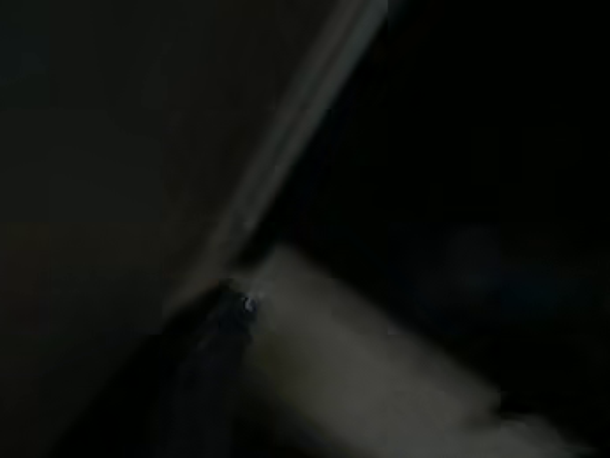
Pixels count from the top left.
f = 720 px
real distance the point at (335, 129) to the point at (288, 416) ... 37.5 cm
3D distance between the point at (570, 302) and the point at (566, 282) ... 2.4 cm
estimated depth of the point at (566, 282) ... 83.9 cm
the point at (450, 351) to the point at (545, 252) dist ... 17.7 cm
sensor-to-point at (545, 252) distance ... 83.9 cm
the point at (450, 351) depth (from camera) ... 90.6 cm
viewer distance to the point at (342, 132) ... 87.5 cm
